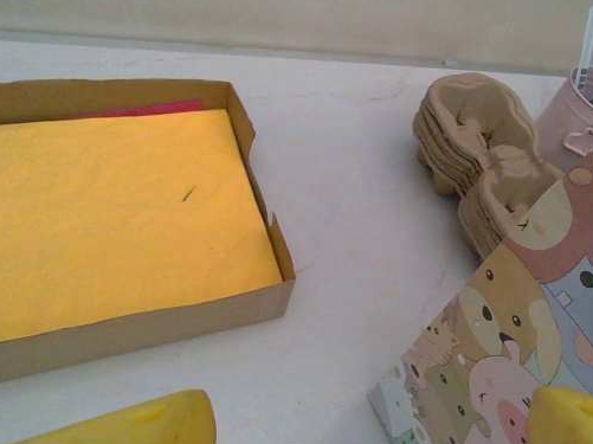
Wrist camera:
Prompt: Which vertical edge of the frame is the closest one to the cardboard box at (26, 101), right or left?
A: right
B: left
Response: B

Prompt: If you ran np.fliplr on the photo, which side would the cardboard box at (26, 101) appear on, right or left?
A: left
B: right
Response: B

